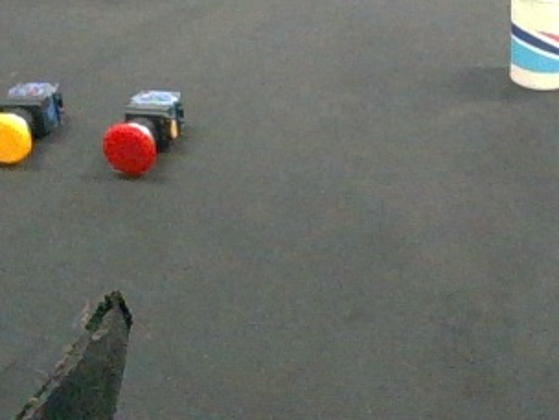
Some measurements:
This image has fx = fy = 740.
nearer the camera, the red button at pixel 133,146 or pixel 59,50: the red button at pixel 133,146
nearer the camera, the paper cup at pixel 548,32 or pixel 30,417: pixel 30,417
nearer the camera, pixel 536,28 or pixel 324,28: pixel 536,28
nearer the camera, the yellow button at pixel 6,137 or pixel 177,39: the yellow button at pixel 6,137
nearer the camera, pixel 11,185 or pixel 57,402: pixel 57,402
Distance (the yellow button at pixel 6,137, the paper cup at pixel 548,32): 45 cm
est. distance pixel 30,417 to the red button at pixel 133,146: 47 cm
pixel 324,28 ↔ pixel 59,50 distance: 28 cm
